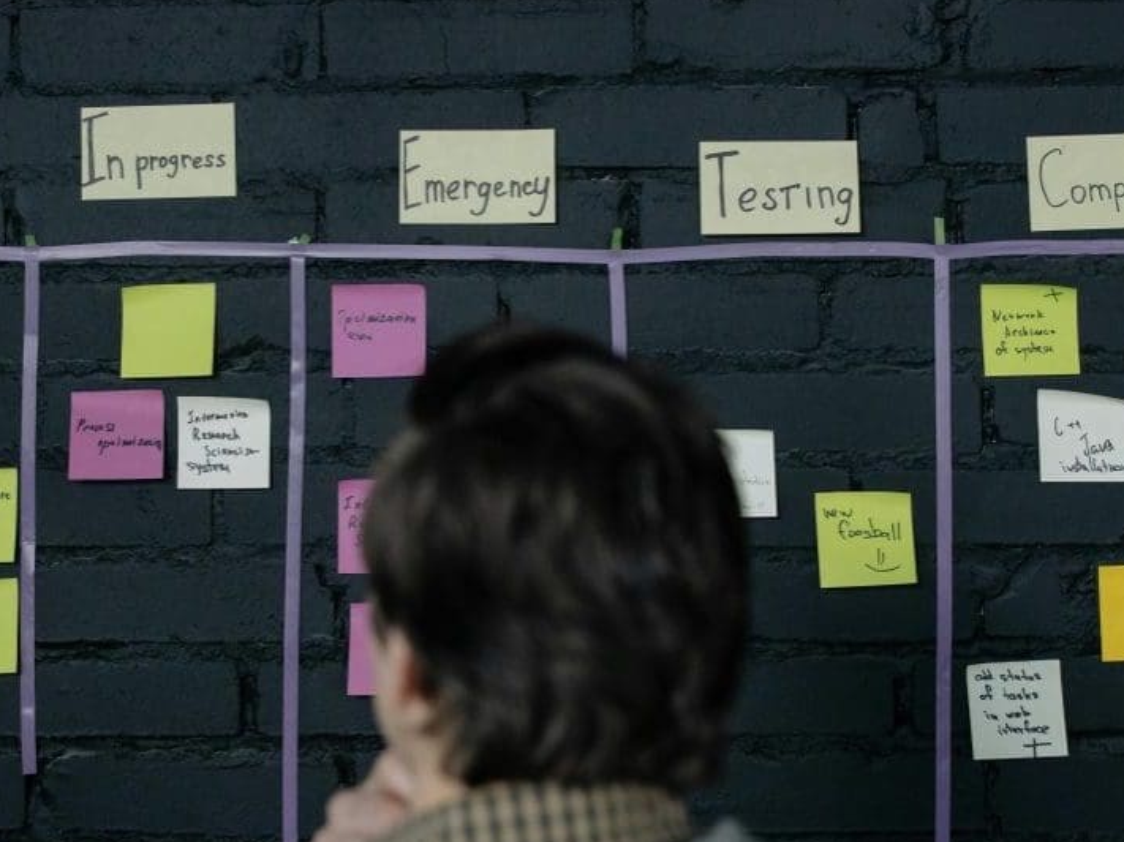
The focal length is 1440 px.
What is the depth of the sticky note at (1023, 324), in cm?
158.9
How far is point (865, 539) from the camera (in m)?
1.59
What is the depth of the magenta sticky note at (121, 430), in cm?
159.3
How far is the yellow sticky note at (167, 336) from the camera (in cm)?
159.3
